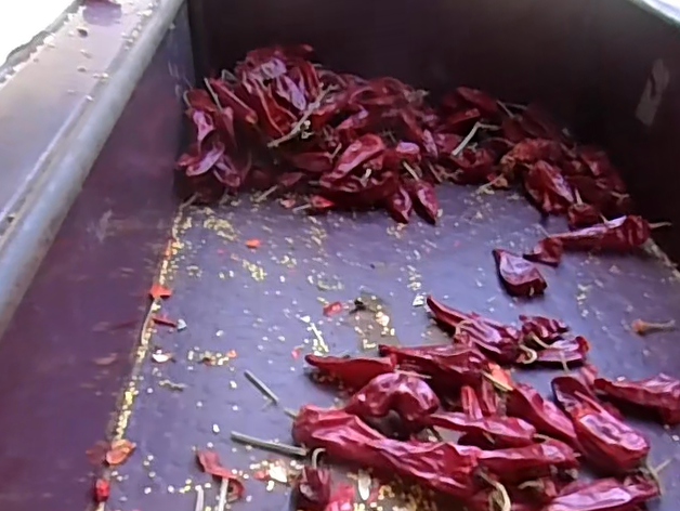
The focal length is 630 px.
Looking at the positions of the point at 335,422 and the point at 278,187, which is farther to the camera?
the point at 278,187

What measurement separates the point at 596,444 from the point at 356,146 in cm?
43.5

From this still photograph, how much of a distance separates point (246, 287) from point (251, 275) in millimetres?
18

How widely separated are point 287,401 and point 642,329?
328 millimetres

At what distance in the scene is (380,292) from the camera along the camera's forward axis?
0.609 metres

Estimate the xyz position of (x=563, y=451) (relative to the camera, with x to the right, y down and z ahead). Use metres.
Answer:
(0.155, 0.136, 0.435)

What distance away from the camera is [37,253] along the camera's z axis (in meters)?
0.278

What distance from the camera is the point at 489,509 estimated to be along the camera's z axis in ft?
1.327

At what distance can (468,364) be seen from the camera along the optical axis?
49.1 centimetres

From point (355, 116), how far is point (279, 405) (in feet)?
1.355

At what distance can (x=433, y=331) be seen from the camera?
564 mm

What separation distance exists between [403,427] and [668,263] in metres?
0.375

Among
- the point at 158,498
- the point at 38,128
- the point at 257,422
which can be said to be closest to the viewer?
the point at 38,128

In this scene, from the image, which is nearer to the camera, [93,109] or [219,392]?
[93,109]

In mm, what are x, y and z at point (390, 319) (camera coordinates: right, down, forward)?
(46, 59, 577)

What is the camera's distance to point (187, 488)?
0.431m

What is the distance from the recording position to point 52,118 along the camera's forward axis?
1.237 ft

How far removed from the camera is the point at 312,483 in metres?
0.411

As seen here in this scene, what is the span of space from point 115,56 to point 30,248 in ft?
0.808

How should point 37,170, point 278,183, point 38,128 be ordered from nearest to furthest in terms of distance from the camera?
point 37,170 → point 38,128 → point 278,183

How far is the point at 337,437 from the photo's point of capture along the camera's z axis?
44.8cm

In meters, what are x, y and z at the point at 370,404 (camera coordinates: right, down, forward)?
(0.023, 0.112, 0.471)

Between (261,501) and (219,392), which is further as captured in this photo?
(219,392)
